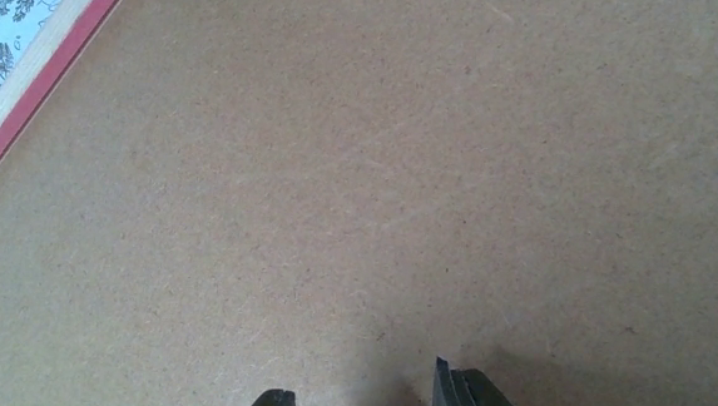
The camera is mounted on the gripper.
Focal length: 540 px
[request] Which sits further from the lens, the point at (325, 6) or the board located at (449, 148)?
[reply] the point at (325, 6)
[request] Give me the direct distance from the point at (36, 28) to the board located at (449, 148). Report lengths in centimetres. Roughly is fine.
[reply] 18 cm
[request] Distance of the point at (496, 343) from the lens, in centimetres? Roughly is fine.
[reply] 10 cm
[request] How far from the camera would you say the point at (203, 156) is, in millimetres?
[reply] 153 mm
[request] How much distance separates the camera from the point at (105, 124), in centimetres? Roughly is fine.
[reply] 18 cm
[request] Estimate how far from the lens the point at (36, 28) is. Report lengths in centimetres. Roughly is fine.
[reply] 21 cm
